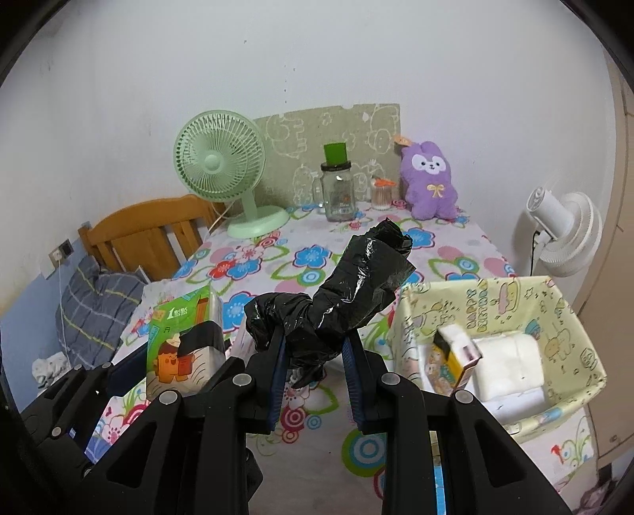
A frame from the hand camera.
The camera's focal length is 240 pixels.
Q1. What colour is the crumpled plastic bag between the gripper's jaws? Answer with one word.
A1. Black

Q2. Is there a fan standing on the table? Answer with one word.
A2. Yes

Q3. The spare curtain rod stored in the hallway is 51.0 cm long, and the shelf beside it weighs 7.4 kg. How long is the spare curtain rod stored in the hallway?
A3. The spare curtain rod is 51.0 cm long.

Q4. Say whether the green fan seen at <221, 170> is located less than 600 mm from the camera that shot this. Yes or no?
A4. Yes

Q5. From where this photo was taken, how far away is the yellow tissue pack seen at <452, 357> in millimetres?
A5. 170 mm

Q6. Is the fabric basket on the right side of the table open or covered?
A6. The basket is open at the top, with items visible inside.

